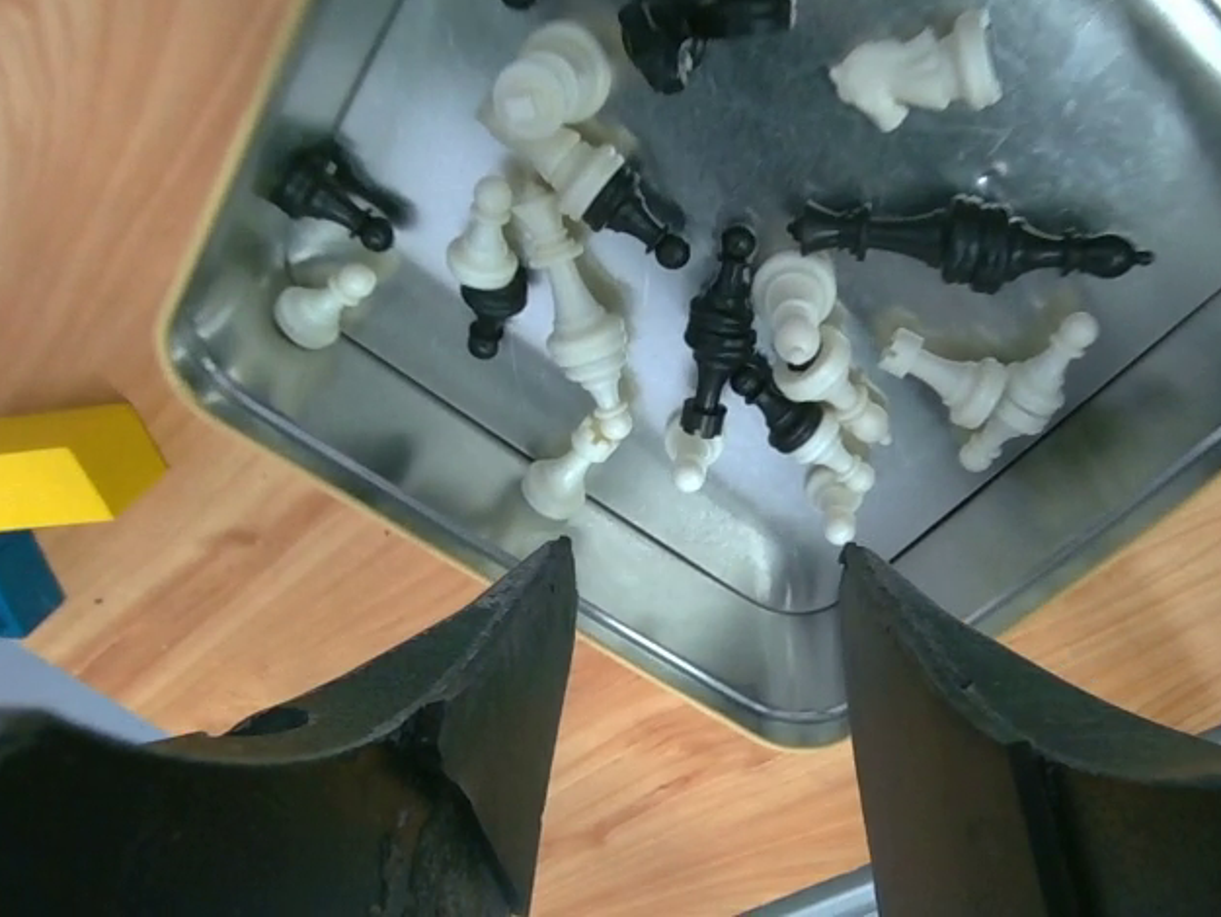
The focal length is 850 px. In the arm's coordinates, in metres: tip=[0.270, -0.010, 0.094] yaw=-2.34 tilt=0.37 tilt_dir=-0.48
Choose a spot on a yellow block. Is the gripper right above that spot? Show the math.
Yellow block: at (47, 469)
Going straight down, the gripper lands at: (738, 388)
Gap right in the image ≈ -0.184 m
Gap up in the image ≈ -0.031 m
Image right, in the arm's axes = (cos(yaw), sin(yaw)) = (cos(-2.34), sin(-2.34)) = (-0.696, -0.718)
Image up, in the arm's axes = (-sin(yaw), cos(yaw)) = (0.718, -0.696)
Move = gap right × image right + gap up × image up = -0.184 × (-0.696, -0.718) + (-0.031) × (0.718, -0.696) = (0.106, 0.154) m
New position = tip + move = (0.270, -0.010) + (0.106, 0.154) = (0.376, 0.144) m
Distance to move = √(0.106² + 0.154²) = 0.187 m
Lined up (within 0.02 m)? 0.187 ≥ 0.02, so no
